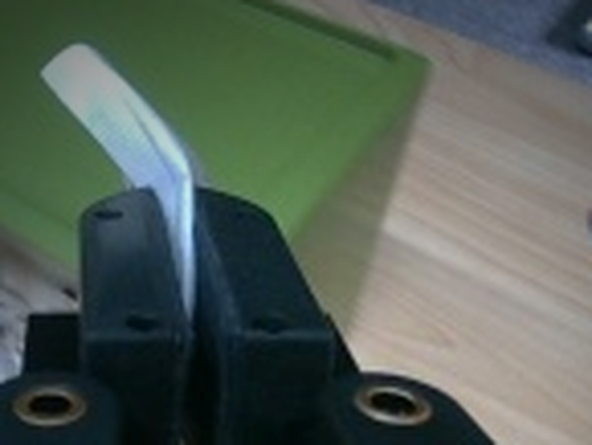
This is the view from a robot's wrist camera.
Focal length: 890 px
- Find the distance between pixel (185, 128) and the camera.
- 23.1cm
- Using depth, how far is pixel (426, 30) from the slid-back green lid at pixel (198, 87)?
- 28.1cm
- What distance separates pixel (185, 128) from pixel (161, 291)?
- 14.9cm
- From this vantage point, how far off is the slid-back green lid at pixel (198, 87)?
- 24.5cm
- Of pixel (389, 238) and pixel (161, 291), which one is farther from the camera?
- pixel (389, 238)
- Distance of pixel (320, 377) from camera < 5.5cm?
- nope
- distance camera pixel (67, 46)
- 25.1cm
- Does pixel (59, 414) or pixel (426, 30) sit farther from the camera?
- pixel (426, 30)
